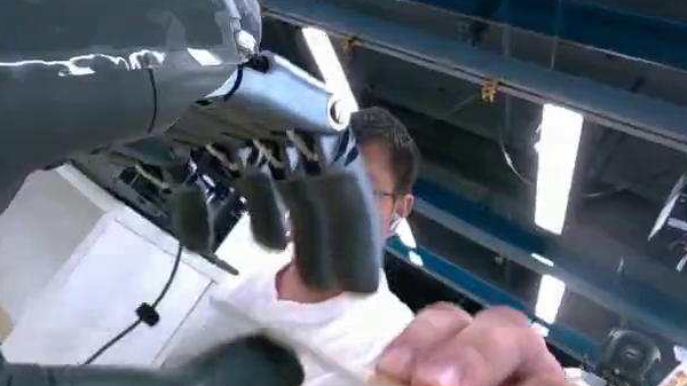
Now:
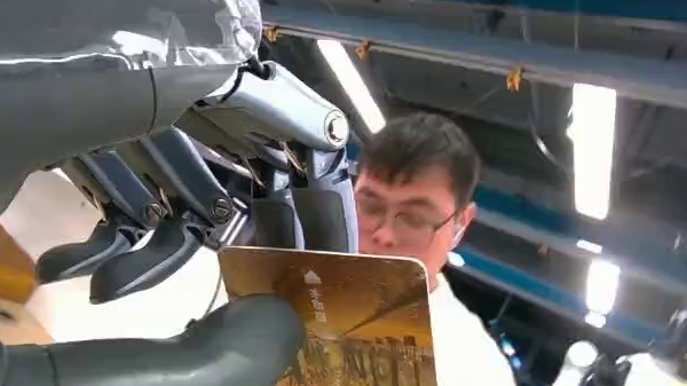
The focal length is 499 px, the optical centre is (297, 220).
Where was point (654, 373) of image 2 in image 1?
out of view
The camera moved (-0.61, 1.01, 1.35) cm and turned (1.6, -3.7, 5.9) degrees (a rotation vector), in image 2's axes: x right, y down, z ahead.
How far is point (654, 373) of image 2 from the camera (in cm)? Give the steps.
In image 1: out of view, so can't triangulate
Estimated depth ≈ 163.2 cm
